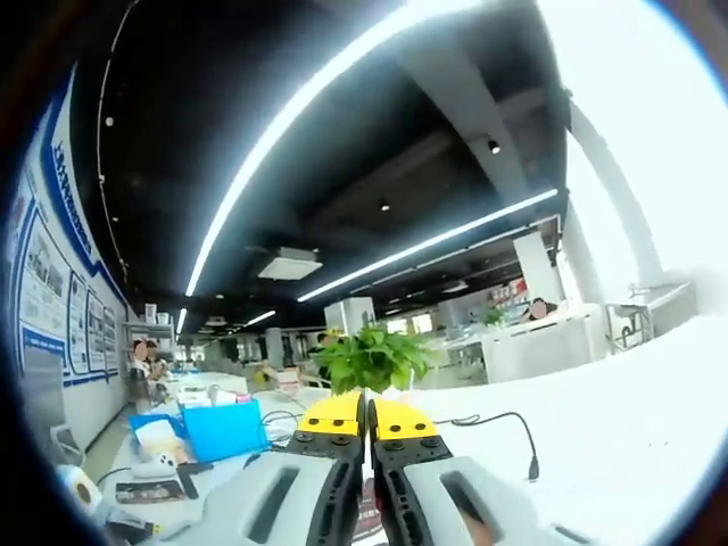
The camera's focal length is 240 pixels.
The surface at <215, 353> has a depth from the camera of 190in.
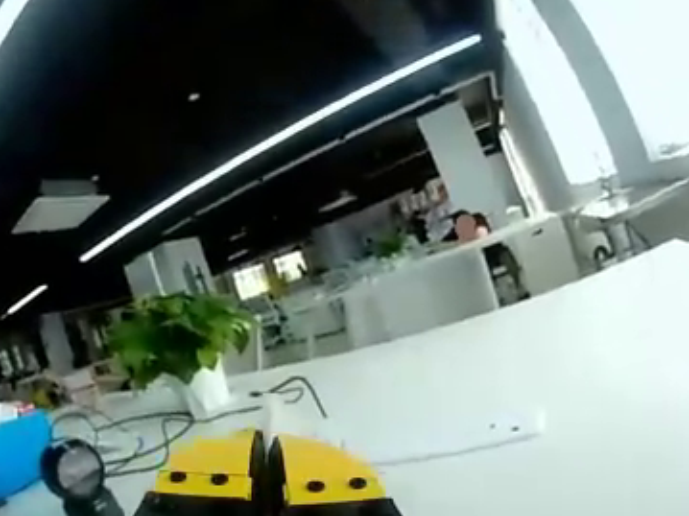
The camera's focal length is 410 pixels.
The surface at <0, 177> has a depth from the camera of 105in.
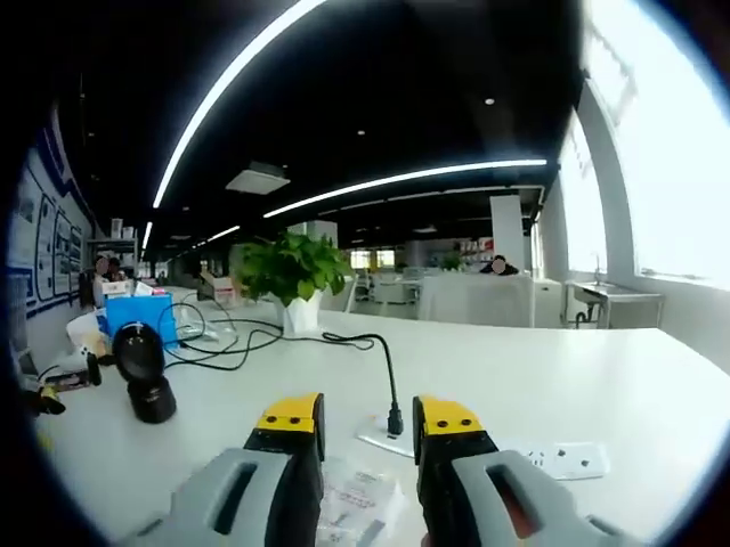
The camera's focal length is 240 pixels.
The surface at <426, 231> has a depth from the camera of 201in.
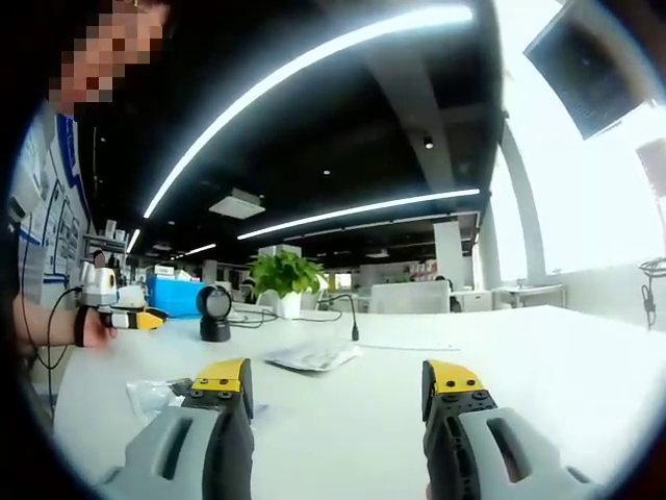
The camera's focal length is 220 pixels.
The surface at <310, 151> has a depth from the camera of 113in.
